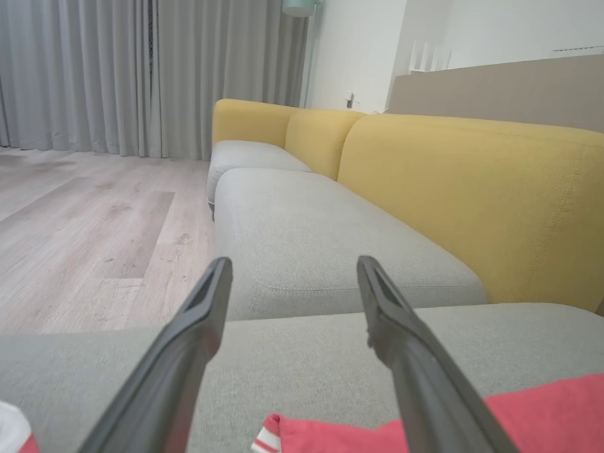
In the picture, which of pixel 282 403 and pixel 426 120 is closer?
pixel 282 403

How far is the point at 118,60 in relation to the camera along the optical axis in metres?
2.955

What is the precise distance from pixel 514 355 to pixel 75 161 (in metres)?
3.293

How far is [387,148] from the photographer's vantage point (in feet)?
4.020

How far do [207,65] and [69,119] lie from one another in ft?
4.781

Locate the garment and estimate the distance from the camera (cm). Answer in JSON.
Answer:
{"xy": [563, 413], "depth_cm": 27.9}

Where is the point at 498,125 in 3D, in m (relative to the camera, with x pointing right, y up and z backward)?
(0.518, 0.265, -0.841)

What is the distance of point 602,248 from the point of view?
672 mm

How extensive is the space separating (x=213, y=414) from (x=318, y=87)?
3099 millimetres

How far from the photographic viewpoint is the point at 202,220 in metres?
1.744

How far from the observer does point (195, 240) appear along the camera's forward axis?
148.0 centimetres

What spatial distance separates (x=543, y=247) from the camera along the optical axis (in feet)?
2.161

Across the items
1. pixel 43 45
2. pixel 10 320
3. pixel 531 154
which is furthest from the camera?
pixel 43 45

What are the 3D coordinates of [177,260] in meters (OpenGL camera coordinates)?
(-0.511, -0.139, -1.272)

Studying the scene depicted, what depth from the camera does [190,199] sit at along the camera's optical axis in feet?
6.852

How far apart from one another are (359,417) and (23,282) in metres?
1.206

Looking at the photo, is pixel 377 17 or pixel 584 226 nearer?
pixel 584 226

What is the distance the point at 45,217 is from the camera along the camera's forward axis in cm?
148.4
